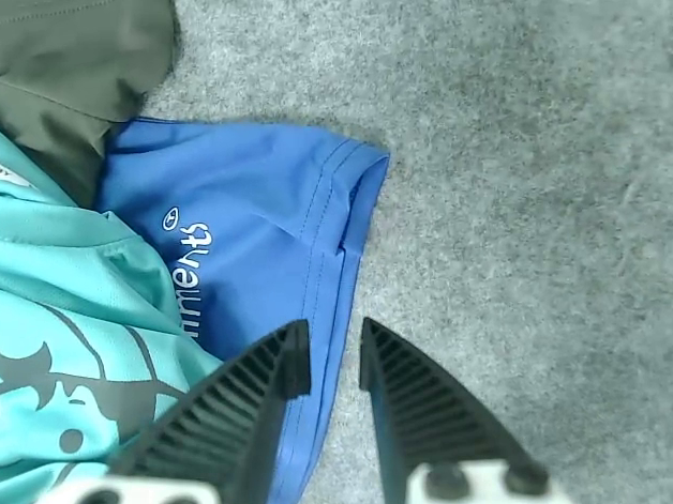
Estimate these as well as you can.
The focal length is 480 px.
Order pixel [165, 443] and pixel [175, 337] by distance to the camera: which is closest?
That's pixel [165, 443].
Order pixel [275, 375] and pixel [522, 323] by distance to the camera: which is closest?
That's pixel [275, 375].
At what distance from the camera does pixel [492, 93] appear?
Close to 23.3 cm.
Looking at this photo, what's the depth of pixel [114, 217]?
Its depth is about 24.0 cm.
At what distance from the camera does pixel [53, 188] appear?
Pixel [53, 188] sits about 22.5 cm away.
